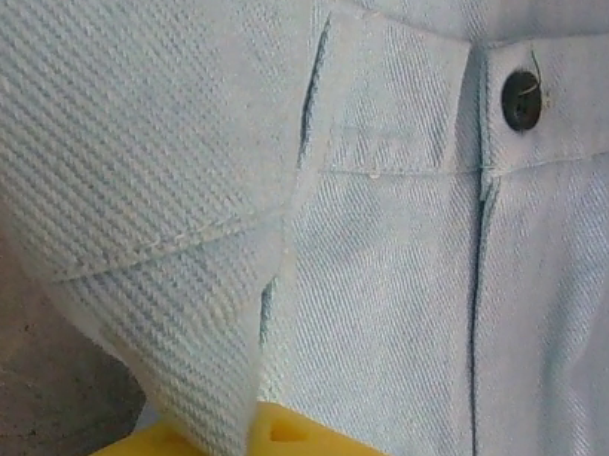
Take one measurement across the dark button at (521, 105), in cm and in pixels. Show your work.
Real size ≈ 1.9 cm
Edges: (521, 70), (521, 131)
Size in the image = 131 - 70 = 61 px
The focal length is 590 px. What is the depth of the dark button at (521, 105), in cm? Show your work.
Distance from the camera = focal length * real size / size in the image = 590 * 1.9 / 61 = 18.4 cm
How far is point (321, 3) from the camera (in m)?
0.148
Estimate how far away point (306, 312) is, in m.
0.165
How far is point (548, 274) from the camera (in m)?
0.215
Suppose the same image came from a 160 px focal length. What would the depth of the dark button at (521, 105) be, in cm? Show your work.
Distance from the camera = focal length * real size / size in the image = 160 * 1.9 / 61 = 5.0 cm
